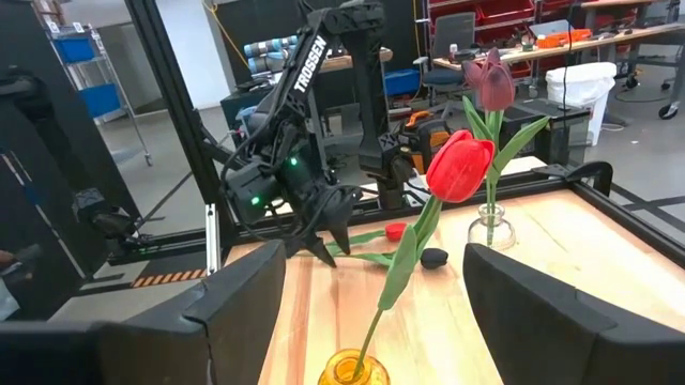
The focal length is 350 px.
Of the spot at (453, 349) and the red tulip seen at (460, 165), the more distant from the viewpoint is the spot at (453, 349).
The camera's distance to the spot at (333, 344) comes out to 47 centimeters.
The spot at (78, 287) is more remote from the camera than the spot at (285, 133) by 175 centimeters.
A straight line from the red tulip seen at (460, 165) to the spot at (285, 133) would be 33 centimeters long.
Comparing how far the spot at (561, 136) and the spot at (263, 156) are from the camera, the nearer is the spot at (263, 156).
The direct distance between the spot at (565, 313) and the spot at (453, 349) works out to 42 centimeters.
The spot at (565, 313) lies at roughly 6 centimeters from the camera.
